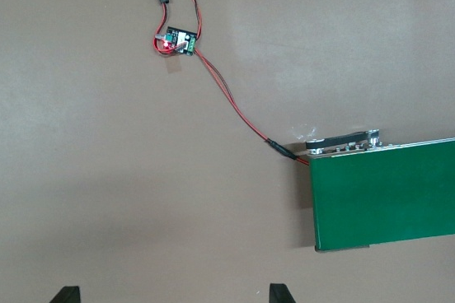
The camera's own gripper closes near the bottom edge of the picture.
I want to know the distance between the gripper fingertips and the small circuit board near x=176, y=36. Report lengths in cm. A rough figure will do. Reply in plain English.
roughly 44 centimetres

